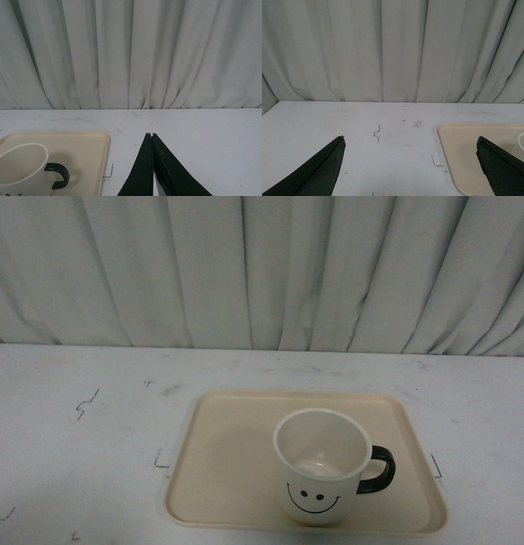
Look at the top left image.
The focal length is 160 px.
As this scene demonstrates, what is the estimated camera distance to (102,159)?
1.328 ft

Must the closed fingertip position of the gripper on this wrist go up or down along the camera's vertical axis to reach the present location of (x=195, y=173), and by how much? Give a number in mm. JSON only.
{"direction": "down", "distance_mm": 149}

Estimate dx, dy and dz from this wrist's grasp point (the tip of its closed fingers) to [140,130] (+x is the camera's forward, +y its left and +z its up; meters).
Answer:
(0.407, -0.023, -0.072)

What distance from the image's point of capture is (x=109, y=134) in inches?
19.26

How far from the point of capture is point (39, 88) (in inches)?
21.01

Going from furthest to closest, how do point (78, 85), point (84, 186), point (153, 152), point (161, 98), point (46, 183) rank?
point (161, 98), point (78, 85), point (84, 186), point (46, 183), point (153, 152)

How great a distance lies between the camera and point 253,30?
0.431m

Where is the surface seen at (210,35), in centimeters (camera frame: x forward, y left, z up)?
(44.3, -21.7, 17.9)

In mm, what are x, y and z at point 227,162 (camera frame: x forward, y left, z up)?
(405, -243, -157)

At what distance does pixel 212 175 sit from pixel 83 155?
1.041ft

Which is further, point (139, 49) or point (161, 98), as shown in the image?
point (161, 98)

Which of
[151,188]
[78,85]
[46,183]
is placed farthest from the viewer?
[78,85]

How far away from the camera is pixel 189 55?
0.468 metres

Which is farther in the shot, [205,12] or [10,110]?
[10,110]

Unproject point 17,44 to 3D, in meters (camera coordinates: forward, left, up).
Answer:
(0.445, 0.314, 0.154)

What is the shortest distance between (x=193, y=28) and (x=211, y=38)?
0.221ft

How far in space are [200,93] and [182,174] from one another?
0.537 meters

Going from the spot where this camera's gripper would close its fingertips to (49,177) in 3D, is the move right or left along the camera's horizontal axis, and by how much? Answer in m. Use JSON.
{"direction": "left", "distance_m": 0.162}

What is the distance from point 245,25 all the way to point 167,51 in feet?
0.690

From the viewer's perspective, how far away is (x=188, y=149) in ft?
1.451

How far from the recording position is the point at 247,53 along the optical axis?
1.540ft

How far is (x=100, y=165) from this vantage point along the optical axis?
0.391 metres

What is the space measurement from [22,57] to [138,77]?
34.4 cm

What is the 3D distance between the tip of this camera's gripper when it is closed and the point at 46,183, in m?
0.290

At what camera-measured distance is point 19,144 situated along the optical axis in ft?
1.499

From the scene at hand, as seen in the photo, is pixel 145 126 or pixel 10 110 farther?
pixel 10 110

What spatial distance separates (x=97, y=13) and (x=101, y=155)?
35.6cm
